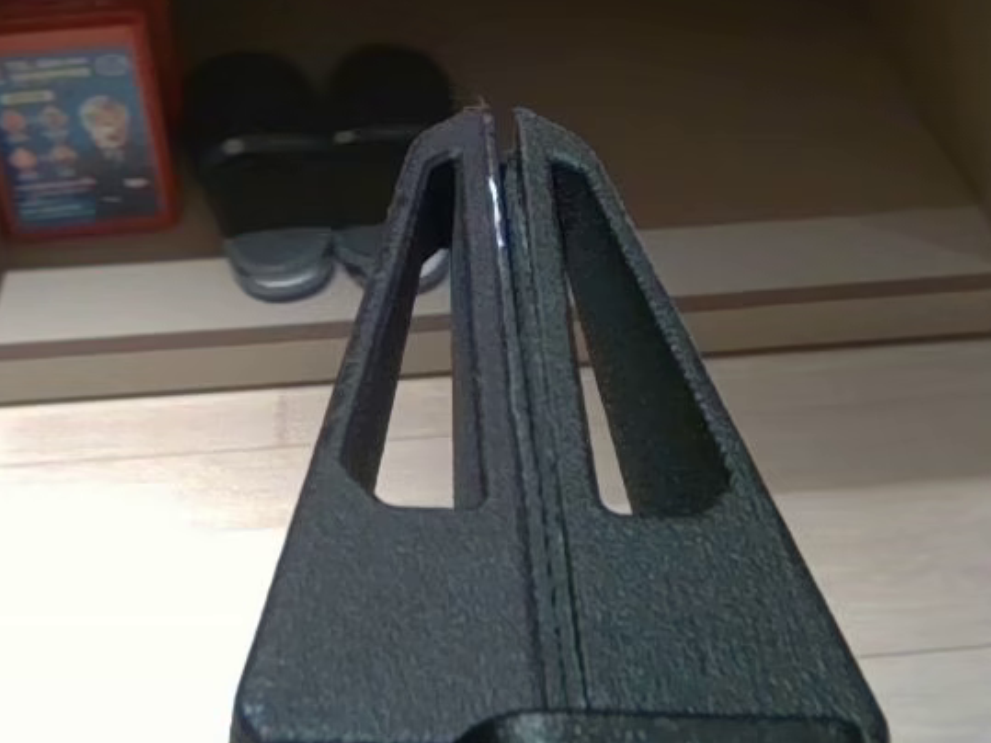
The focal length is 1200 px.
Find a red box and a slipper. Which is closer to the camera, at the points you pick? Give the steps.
Red box: pixel (59, 35), depth ≈ 83.0 cm
Slipper: pixel (254, 113), depth ≈ 99.7 cm
Depths: 83.0 < 99.7
Closer: red box
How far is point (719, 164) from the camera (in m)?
1.000
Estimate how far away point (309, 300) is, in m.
0.897
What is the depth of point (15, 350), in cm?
88.1
